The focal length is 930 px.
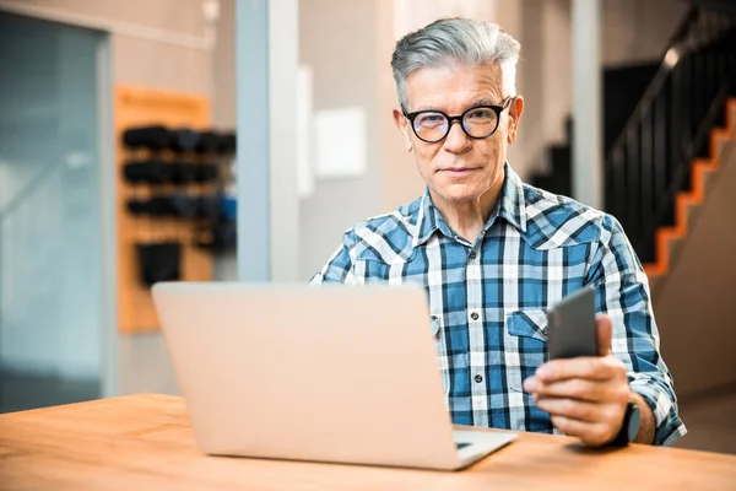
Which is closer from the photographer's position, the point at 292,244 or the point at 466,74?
the point at 466,74

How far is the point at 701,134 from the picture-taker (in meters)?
7.33

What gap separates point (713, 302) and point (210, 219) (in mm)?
3914

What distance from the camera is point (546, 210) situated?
2033 mm

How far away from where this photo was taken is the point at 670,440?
163 centimetres

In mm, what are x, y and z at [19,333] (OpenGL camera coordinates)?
(-2099, -527, -5602)

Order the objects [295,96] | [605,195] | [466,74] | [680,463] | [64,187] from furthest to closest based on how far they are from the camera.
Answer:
[605,195] > [64,187] > [295,96] > [466,74] > [680,463]

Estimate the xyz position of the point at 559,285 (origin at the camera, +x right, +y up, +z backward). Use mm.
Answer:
(400, -83, -1942)

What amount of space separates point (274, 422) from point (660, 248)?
19.4 feet

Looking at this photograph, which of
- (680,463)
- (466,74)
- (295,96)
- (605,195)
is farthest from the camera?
(605,195)

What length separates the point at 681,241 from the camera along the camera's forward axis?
684cm

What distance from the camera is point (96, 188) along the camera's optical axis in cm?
575

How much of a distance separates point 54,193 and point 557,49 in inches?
192

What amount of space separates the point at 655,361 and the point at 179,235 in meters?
4.76

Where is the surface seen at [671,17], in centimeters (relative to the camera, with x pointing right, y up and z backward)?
(305, 228, -935)

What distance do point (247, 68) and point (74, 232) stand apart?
146 inches

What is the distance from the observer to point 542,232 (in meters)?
2.01

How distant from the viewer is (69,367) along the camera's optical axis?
18.8 ft

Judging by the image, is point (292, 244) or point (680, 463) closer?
point (680, 463)

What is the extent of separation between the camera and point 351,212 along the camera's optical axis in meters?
6.29

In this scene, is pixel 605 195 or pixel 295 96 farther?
pixel 605 195

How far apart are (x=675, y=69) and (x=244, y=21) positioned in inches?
238

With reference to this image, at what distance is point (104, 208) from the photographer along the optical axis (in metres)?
5.75
